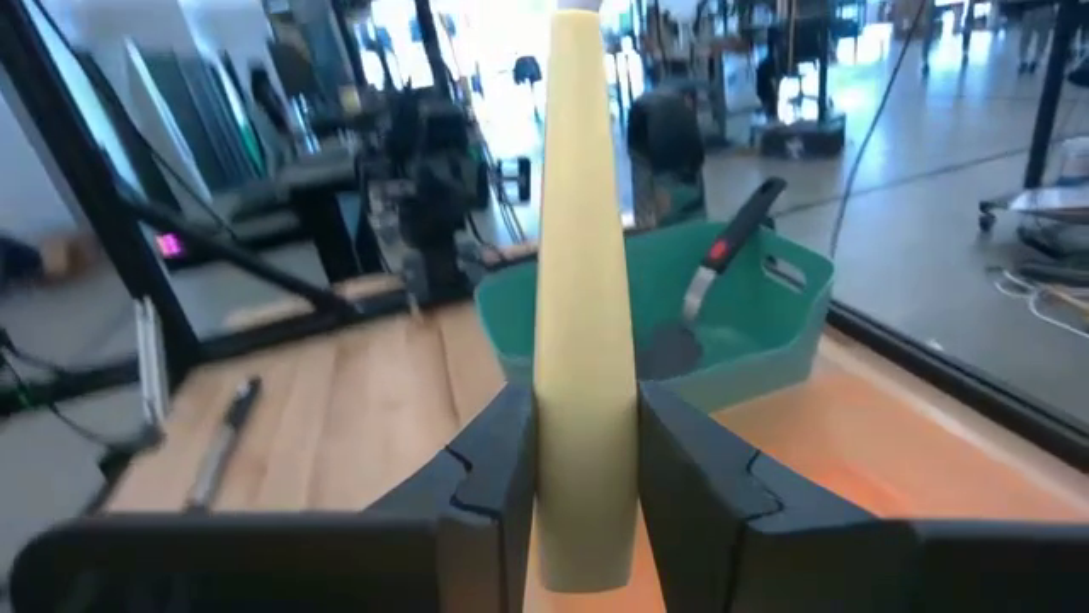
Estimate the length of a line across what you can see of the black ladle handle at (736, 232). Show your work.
Physical span ≈ 11.0 cm
Opposite edges: (708, 268), (780, 179)
Span in pixels = √((780 - 708)² + (268 - 179)²) = 114 px
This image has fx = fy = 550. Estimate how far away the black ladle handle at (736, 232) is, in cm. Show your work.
Depth = focal length · physical span / span in pixels = 550 · 11.0 / 114 = 53.1 cm
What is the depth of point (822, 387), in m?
0.46
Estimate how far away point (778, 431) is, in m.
0.43
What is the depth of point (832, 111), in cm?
391.5
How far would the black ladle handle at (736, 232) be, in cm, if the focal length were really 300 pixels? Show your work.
Depth = focal length · physical span / span in pixels = 300 · 11.0 / 114 = 28.9 cm
